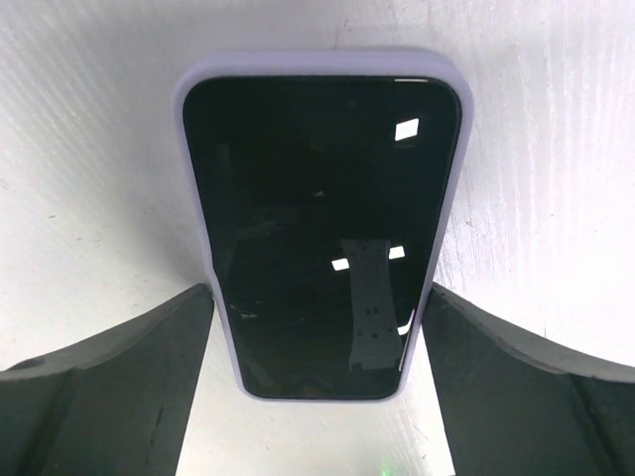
**Which one is closer to the lens, the point at (101,317) or the point at (480,66), in this image?**
the point at (480,66)

**The point at (569,208) nearer to the lens than the point at (95,350)? Return a boolean.**
false

**For this image, determine the depth of the point at (516,282).**
14.6 centimeters

**What depth would a depth sensor at the camera report for the point at (271,370)?**
16.4 centimeters

**I need to know: is the point at (83,352) over 10 centimeters from the camera? Return a boolean.**
false

**Distance of the point at (569,208) relative to the point at (101,317)?**
18.0 centimeters

